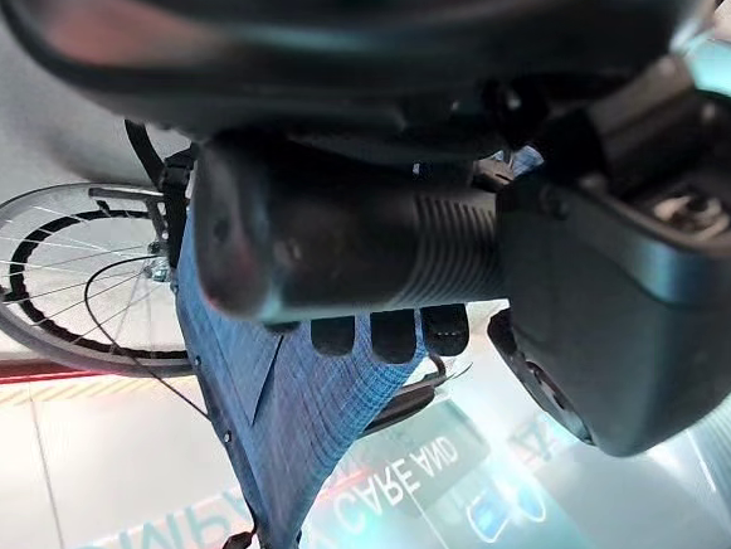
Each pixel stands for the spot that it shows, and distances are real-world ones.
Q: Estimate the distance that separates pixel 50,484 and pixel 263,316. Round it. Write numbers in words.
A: One hundred fifteen centimetres
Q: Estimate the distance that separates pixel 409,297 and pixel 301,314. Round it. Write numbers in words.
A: Two centimetres
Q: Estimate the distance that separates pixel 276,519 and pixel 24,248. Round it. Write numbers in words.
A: Sixty-one centimetres
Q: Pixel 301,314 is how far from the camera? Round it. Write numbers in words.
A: Seven centimetres
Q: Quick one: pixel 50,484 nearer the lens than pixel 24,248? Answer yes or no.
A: No
